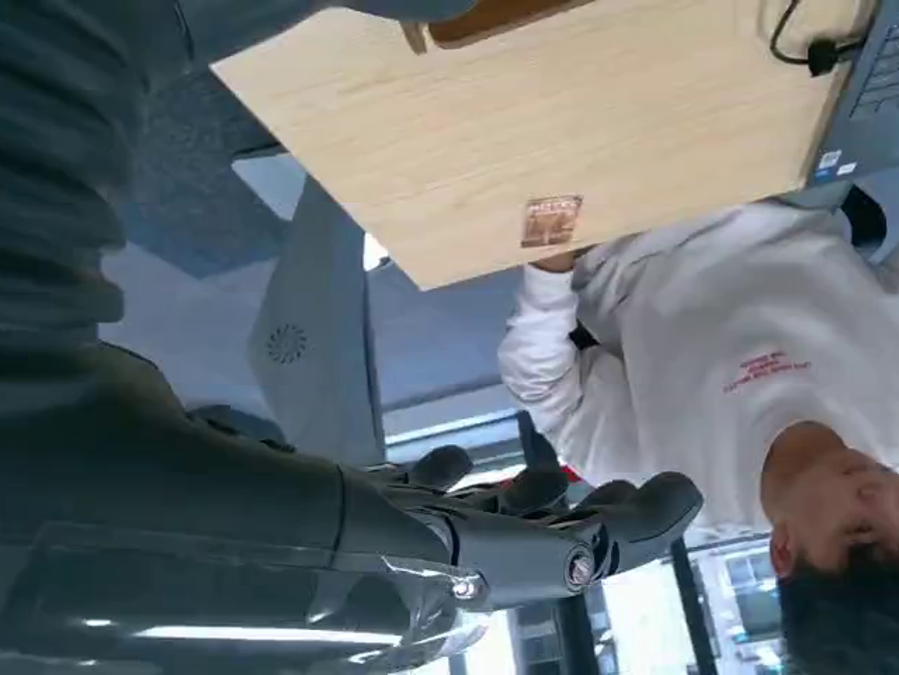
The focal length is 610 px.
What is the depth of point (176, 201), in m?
1.516
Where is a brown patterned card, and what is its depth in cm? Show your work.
Position in the image: (552, 211)
Opposite edges: (526, 221), (575, 221)
Size in pixels = 575 − 526 = 49 px
True size ≈ 5.1 cm
Depth = focal length × true size / size in pixels = 610 × 5.1 / 49 = 63.5 cm
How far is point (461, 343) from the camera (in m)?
2.713
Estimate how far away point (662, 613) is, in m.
3.444
